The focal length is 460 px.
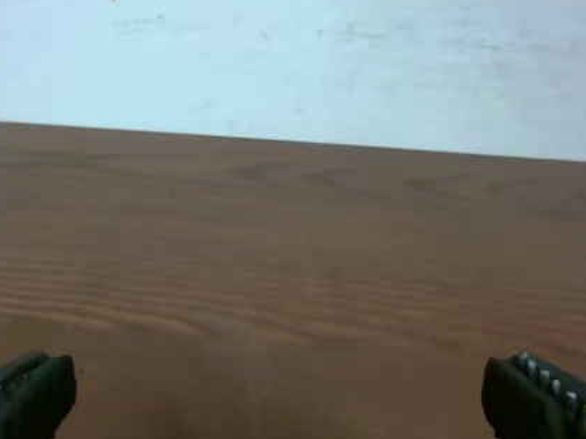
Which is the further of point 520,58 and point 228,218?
point 520,58

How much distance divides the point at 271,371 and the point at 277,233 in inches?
6.18

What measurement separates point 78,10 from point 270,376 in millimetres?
477

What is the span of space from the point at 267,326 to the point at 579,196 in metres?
0.42

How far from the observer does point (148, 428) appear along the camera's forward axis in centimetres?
25.6

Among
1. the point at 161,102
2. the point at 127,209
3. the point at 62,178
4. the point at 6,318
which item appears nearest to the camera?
the point at 6,318

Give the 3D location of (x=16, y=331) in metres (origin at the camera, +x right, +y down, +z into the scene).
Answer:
(-0.189, 0.076, 0.306)

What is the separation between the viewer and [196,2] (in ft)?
1.71

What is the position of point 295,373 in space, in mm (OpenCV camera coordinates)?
(2, 99, 297)

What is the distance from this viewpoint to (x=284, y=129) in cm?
60.1

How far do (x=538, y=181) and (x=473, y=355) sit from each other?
12.98 inches

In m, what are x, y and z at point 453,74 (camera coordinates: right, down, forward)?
(0.196, -0.178, 0.563)

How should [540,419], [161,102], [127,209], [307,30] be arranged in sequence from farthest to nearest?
[161,102] > [307,30] > [127,209] > [540,419]

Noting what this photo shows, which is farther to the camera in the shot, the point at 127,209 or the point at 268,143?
the point at 268,143

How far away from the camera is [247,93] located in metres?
0.58

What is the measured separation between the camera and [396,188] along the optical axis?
52.2 cm

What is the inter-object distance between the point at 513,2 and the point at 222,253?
434 millimetres

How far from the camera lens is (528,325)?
1.154 feet

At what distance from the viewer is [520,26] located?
53.4cm

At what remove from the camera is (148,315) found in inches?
12.92

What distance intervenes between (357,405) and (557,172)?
1.527 feet

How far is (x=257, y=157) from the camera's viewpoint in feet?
1.85

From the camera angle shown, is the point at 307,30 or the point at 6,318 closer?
the point at 6,318
